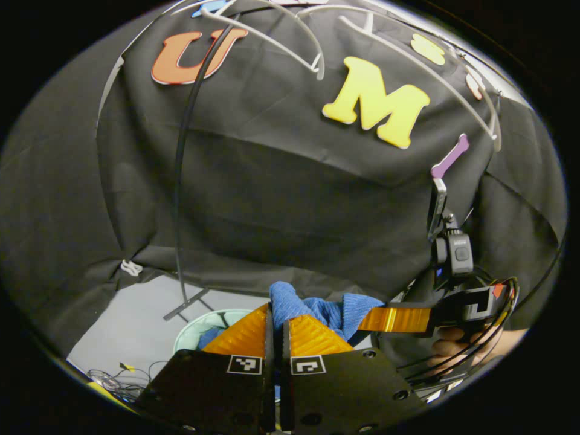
**Question:** Could you estimate how far pixel <258, 160> is from the camera?
**Answer:** 55.8 centimetres

**Question:** Please tell me the depth of pixel <266, 80> as seen from the camera.
**Answer:** 40.4 centimetres

**Question:** Which of pixel <164, 130> and pixel <275, 315> is at the greater distance from the camera?
**Answer:** pixel <164, 130>

**Question:** So how far away from us is pixel <252, 157> in this picture?
**Answer:** 55.2 centimetres

**Question:** Check whether the distance from the camera to pixel <244, 99> is below 94 centimetres.
**Answer:** yes

**Question:** distance from camera to pixel <276, 269>?
**Answer:** 91.1 centimetres

